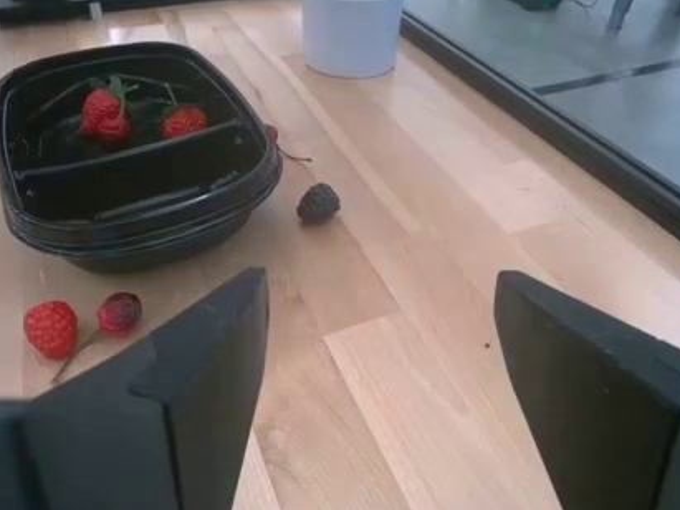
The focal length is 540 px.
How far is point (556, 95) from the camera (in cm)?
234.3
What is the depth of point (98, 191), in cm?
33.4
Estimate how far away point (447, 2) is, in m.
3.270
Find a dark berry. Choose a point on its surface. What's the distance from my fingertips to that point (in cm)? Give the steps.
Where the fingertips would meet: pixel (380, 306), depth ≈ 10.9 cm
Dark berry: pixel (318, 202), depth ≈ 34.0 cm
Forward = object depth − fingertip depth = 34.0 − 10.9 = 23.1 cm
Right of the fingertips ≈ -1.7 cm
Down from the fingertips ≈ -2.6 cm
Total distance = √(forward² + right² + down²) = √(23.1² + (-1.7)² + (-2.6)²) = 23.3 cm
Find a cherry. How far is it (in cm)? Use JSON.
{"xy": [119, 313], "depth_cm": 26.6}
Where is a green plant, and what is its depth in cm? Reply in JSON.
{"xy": [353, 19], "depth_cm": 48.0}
